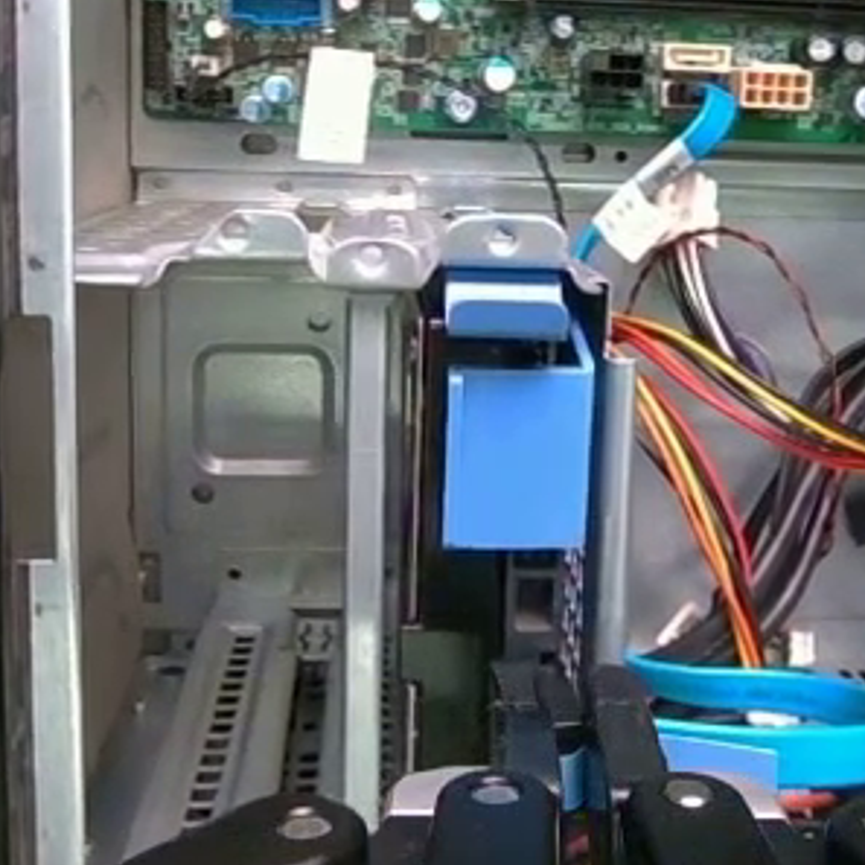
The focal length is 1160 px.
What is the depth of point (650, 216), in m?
0.25
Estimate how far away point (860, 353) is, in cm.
28.6
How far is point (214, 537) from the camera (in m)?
0.32
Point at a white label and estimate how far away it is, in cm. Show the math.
Position in the image: (336, 97)
Opposite edges: (330, 160), (343, 50)
Apparent size = sqrt((343 - 330)**2 + (160 - 50)**2) = 111 px
True size ~ 2.3 cm
Depth = focal length * true size / apparent size = 1160 * 2.3 / 111 = 24.0 cm
